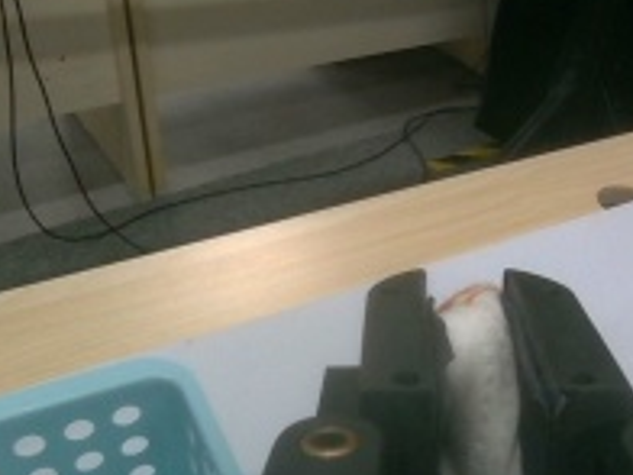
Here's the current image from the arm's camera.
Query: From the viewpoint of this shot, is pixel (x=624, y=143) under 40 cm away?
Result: no
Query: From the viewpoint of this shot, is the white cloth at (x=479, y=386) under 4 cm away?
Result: no
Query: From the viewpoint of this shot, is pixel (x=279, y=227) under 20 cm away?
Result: no
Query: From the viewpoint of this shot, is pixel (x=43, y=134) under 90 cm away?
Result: no
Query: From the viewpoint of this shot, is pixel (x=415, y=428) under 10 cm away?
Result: yes
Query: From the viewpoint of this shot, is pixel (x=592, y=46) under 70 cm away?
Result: no
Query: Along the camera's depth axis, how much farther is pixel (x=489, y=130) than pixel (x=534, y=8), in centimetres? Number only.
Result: 22.4
